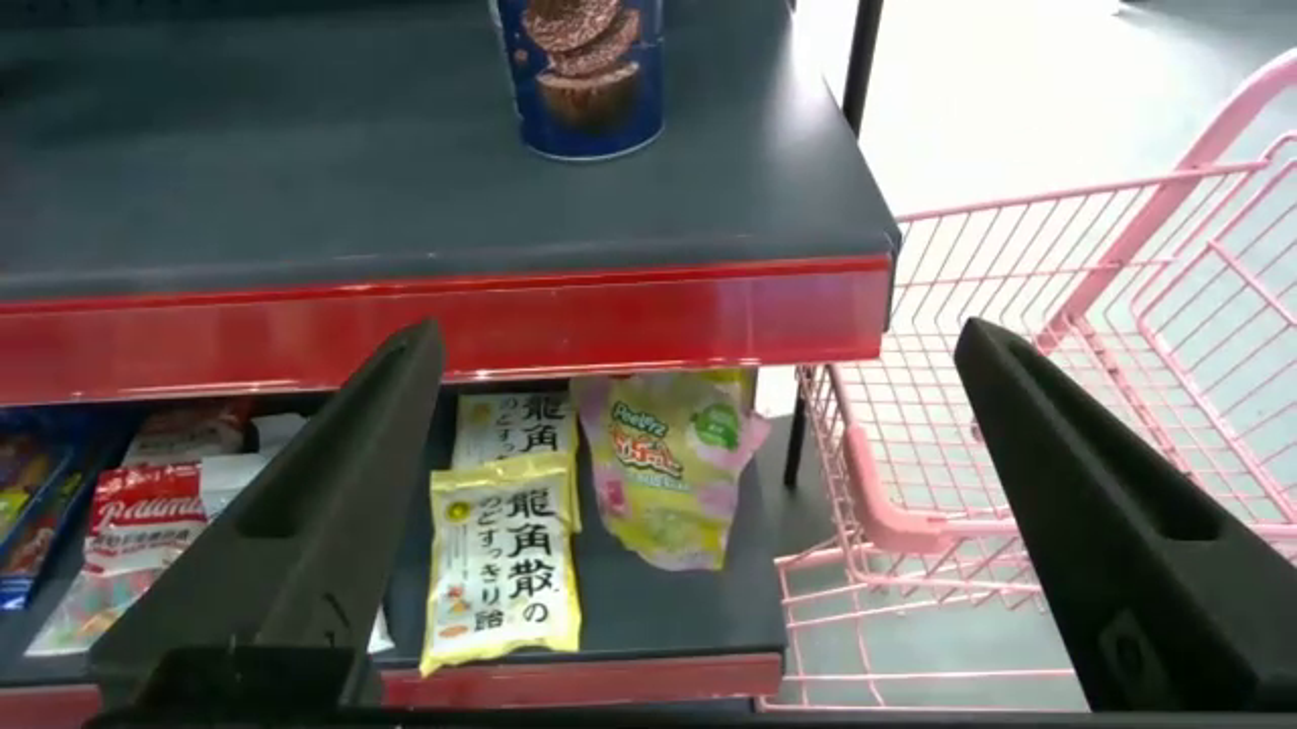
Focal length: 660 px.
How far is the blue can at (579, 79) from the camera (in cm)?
26.3
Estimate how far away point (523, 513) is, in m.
0.59
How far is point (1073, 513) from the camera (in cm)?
8.7
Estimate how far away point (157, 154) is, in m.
0.31
